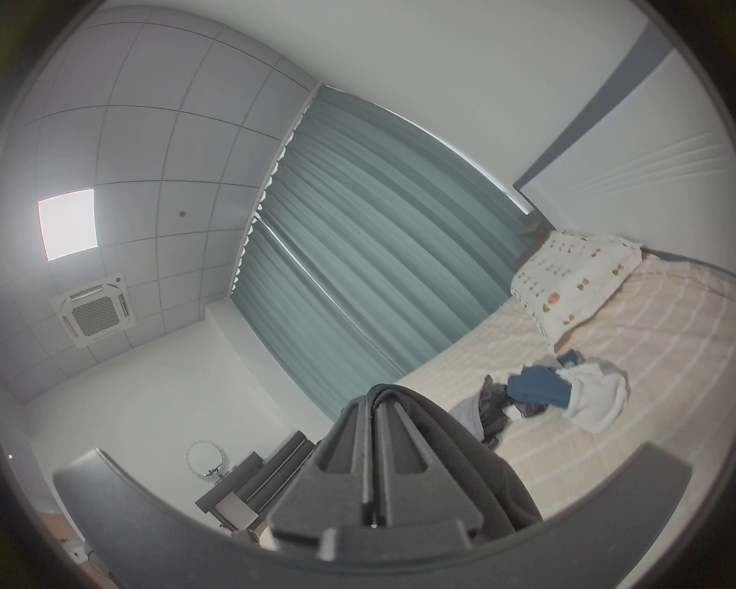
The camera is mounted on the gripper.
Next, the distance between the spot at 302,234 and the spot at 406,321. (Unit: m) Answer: 1.36
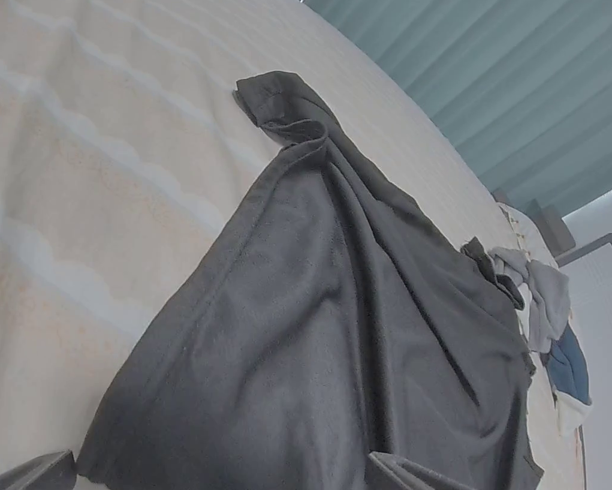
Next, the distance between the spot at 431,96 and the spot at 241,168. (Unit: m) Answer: 1.55
